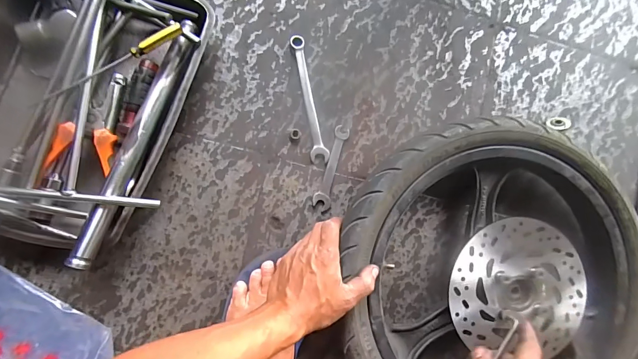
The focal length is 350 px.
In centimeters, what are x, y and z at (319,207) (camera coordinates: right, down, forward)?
(0.0, 4.0, 49.8)

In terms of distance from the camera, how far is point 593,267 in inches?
19.61

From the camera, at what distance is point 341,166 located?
0.506 meters

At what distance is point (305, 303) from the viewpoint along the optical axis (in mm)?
392

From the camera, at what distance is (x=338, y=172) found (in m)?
0.504

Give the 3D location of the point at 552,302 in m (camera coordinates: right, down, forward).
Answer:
(0.296, 0.156, 0.438)

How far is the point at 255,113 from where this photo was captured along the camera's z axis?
493 millimetres

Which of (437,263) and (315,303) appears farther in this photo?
(437,263)

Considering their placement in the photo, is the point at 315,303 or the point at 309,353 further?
the point at 309,353

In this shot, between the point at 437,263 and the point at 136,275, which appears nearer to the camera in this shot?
the point at 136,275

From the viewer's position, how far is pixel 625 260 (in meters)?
0.484

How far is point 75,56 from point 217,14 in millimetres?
190

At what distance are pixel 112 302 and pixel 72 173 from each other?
17.9 centimetres

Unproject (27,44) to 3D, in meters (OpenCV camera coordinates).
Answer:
(-0.358, -0.166, 0.428)

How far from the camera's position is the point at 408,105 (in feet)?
1.726

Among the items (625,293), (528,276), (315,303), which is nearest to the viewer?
(315,303)

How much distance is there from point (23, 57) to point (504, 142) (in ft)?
2.078

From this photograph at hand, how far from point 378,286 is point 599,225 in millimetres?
329

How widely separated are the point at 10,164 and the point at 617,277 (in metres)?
0.801

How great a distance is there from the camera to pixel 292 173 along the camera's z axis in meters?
0.497

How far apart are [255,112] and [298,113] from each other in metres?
0.060

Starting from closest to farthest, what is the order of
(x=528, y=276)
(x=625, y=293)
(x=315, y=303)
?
(x=315, y=303) → (x=528, y=276) → (x=625, y=293)

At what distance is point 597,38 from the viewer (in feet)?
1.895
